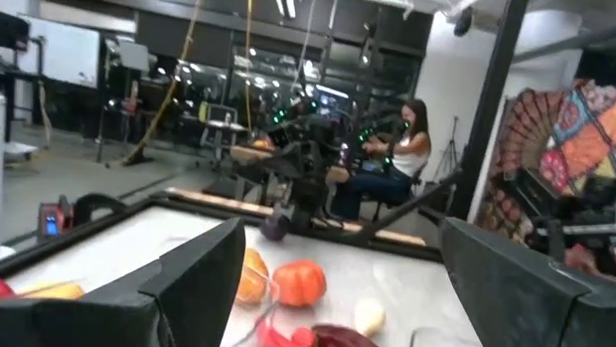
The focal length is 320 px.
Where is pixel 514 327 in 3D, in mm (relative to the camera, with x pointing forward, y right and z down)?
(71, 47, 35)

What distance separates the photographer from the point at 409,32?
501.3 cm

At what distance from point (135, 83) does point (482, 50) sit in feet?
16.60

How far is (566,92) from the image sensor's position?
2783 mm

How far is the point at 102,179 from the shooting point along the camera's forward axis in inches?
140.20

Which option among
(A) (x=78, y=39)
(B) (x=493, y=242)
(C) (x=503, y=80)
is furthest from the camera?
(A) (x=78, y=39)

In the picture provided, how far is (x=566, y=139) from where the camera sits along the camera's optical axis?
265.7cm

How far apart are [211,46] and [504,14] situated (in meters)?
4.51

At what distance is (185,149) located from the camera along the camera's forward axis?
4902 mm

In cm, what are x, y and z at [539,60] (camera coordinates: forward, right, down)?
(383.4, 281.6, -137.4)

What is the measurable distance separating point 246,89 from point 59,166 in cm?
248.9

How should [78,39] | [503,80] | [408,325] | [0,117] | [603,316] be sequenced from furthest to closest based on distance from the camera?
[78,39] → [0,117] → [503,80] → [408,325] → [603,316]

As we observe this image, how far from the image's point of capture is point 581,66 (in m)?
3.89

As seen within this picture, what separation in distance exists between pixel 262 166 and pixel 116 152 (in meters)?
4.78

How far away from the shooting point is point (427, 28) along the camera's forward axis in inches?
195.97

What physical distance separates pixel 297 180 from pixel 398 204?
92.37 inches

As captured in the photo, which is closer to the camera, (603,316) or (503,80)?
(603,316)

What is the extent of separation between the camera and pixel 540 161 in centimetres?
289.5

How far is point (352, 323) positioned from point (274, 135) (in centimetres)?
36.7

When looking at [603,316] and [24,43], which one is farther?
[24,43]

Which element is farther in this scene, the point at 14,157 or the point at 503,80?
the point at 14,157

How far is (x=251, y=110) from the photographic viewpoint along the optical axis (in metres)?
4.74

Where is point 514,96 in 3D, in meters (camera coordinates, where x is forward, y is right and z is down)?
(3.548, 2.312, -0.857)
